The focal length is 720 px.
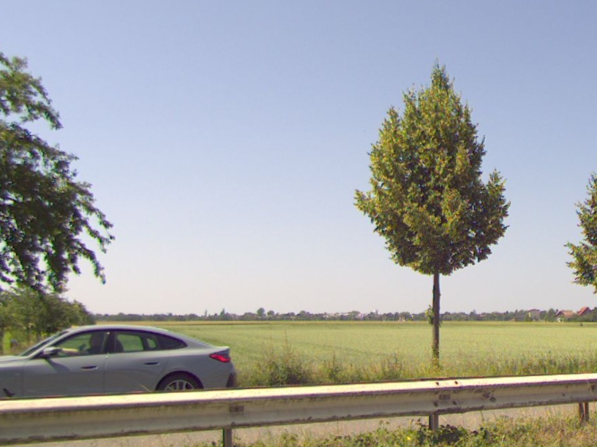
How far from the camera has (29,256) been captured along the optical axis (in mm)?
18716

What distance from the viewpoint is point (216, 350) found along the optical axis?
1222cm

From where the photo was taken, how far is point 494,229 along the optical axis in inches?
981

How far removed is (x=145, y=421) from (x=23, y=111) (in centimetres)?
1248

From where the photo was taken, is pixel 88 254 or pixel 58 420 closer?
pixel 58 420

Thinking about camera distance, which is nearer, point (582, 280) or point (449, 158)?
point (449, 158)

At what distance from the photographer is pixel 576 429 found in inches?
276

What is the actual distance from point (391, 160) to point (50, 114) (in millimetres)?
9853

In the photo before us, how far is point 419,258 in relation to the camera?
2282 centimetres

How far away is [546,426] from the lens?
7.04 meters

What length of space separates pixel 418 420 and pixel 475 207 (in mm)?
17190

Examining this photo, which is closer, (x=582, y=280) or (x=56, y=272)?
(x=56, y=272)

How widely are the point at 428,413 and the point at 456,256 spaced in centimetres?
1677

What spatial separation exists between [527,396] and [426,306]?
17495 millimetres

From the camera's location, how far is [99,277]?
20872mm

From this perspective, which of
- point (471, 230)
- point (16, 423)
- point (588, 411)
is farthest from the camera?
point (471, 230)

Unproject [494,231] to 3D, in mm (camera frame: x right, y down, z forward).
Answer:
(6920, 243, 24777)

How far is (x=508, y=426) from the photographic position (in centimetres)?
712

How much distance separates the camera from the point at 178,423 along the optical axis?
5.86m

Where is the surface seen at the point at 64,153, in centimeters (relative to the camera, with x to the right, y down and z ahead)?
(-493, -141, 1706)

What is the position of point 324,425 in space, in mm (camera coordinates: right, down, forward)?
(269, 1963, 7196)

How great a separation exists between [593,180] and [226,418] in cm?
2644

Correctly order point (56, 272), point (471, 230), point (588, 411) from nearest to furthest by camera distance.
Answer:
1. point (588, 411)
2. point (56, 272)
3. point (471, 230)
